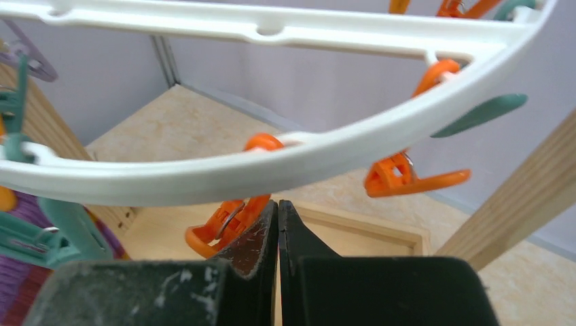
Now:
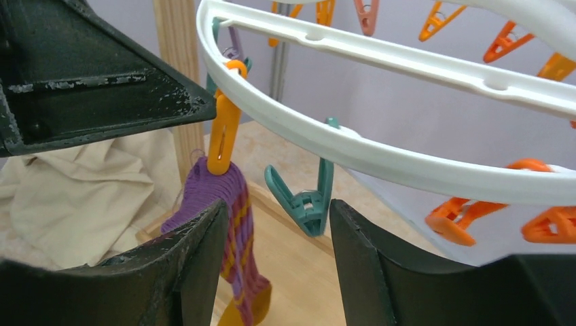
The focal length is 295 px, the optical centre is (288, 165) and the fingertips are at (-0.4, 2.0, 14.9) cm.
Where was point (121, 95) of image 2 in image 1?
out of view
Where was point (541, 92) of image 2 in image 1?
[323, 27]
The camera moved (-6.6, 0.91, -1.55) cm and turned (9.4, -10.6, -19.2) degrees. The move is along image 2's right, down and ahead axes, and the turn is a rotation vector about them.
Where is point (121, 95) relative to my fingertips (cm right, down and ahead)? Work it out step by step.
Match in image 1: out of view, so can't triangulate
Estimated depth ≈ 12.9 cm
Right of the camera = (x - centre x) * depth / focal length = (121 - 288) * 12.9 / 295 = -7.3 cm
Down from the camera = (y - centre y) * depth / focal length = (95 - 165) * 12.9 / 295 = -3.1 cm
Offset = (right, down, depth) - fingertips = (-7.3, -3.1, 12.9) - (-0.4, 2.0, 14.9) = (-6.9, -5.1, -2.0) cm
Is that point where the fingertips would close? no
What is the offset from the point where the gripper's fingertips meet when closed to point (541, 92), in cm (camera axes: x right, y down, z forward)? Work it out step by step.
Match in image 1: (323, 27)
Lens distortion: small
Without the rotation = (323, 27) rotated by (-9.4, 10.6, 19.2) degrees = (412, 104)
Shift in x = 412 - 541 = -129 px
Pixels from centre = 412 - 288 = 124 px
Depth = (focal length * move right - pixels from centre * move ahead) / shift = (295 * (-6.6) - 124 * (-1.55)) / (-129) = (-1947 - (-192.2)) / (-129) = -1754.8 / (-129) = 13.6 cm
Right of the camera ≈ 11.9 cm
Down from the camera ≈ -3.4 cm
Offset = (right, down, depth) - fingertips = (11.9, -3.4, 13.6) - (-0.4, 2.0, 14.9) = (12.3, -5.4, -1.3) cm
Is that point where the fingertips would close? no
